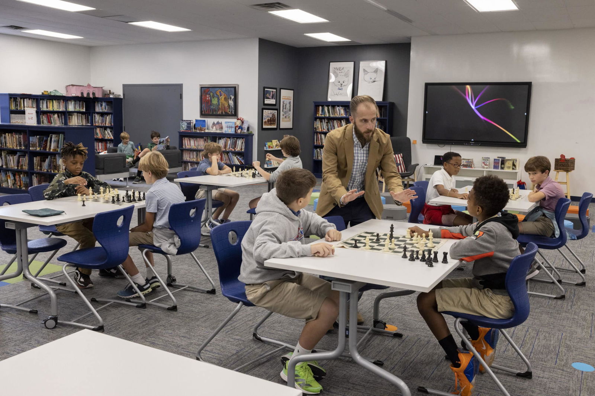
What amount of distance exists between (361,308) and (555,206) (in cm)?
212

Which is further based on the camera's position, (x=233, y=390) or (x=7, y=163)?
(x=7, y=163)

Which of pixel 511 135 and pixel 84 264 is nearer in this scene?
pixel 84 264

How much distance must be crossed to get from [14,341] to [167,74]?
34.0 feet

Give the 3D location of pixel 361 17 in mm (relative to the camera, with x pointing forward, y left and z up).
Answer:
(8758, -1112, 3135)

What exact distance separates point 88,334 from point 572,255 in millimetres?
5539

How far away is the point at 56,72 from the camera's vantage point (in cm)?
1323

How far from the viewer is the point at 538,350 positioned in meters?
3.31

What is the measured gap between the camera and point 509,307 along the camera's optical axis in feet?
8.34

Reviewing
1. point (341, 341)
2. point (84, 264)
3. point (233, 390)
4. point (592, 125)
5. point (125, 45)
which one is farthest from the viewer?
point (125, 45)

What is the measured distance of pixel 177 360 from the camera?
1351 mm

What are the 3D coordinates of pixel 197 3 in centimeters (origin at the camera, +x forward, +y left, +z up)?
(802, 159, 309)

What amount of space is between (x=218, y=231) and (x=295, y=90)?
10474mm

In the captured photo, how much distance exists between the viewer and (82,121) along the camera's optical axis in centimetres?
1353

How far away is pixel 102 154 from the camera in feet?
35.2

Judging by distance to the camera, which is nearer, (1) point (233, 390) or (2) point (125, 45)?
(1) point (233, 390)

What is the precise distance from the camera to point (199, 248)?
19.4 feet

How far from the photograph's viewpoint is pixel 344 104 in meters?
12.0

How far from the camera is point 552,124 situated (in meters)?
9.65

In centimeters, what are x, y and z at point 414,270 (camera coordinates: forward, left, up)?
(235, -55, -34)

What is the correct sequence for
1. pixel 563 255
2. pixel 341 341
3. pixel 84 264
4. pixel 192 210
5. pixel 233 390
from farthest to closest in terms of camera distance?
pixel 563 255 → pixel 192 210 → pixel 84 264 → pixel 341 341 → pixel 233 390

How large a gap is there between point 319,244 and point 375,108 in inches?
50.4

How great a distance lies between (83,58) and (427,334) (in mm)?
13227
